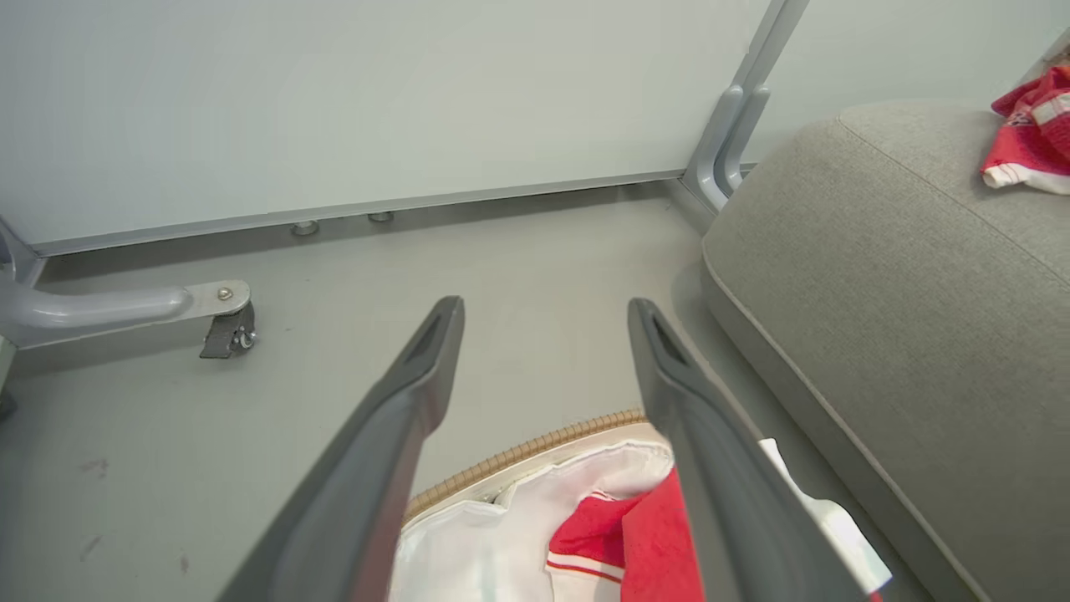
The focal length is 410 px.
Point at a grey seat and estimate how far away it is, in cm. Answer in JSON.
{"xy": [886, 289], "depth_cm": 35.0}
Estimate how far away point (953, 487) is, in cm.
32.4
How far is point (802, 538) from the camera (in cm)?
5.3
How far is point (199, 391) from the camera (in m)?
0.431
